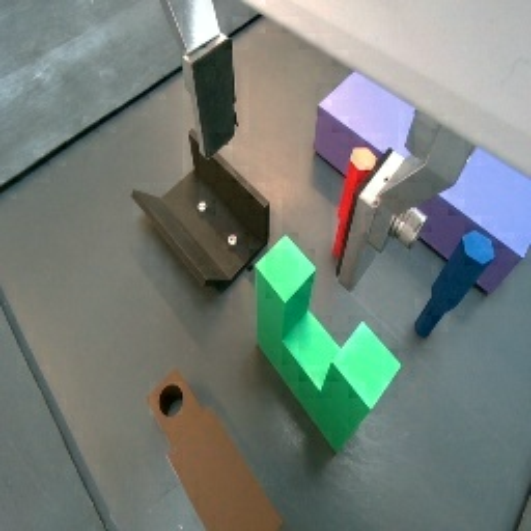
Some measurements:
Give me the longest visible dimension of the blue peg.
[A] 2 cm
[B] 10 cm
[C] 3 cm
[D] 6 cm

[B] 10 cm

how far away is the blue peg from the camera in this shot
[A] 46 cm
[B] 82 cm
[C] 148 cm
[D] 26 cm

[D] 26 cm

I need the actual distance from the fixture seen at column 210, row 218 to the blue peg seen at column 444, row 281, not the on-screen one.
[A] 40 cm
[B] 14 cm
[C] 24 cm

[C] 24 cm

